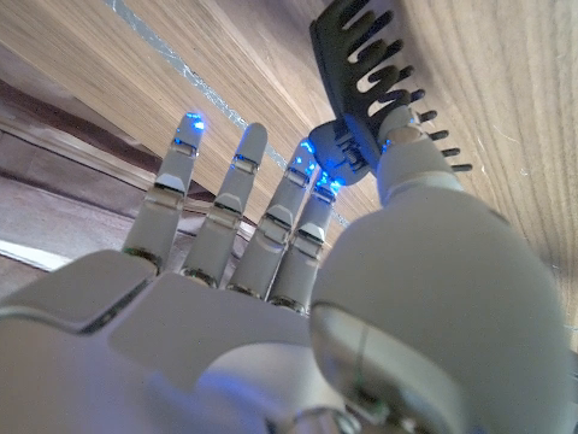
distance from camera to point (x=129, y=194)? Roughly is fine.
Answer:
42 cm
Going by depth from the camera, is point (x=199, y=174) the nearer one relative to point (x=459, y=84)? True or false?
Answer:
false
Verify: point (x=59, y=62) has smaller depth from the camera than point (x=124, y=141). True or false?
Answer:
true
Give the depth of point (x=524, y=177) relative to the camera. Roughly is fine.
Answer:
22 cm
